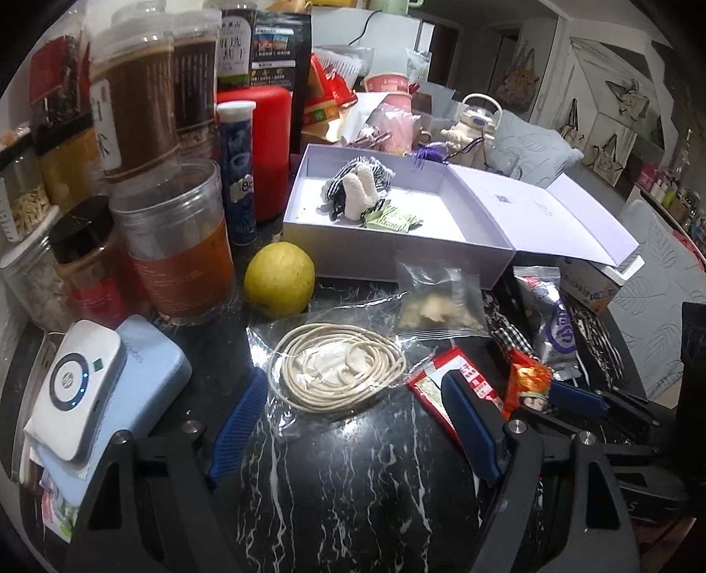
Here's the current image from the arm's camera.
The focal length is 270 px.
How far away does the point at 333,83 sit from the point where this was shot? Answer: 0.402 meters
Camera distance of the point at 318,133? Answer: 0.357 meters
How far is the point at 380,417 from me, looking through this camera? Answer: 0.172 meters
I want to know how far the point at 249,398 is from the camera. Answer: 0.093 meters
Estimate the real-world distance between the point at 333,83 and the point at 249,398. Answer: 0.547 meters
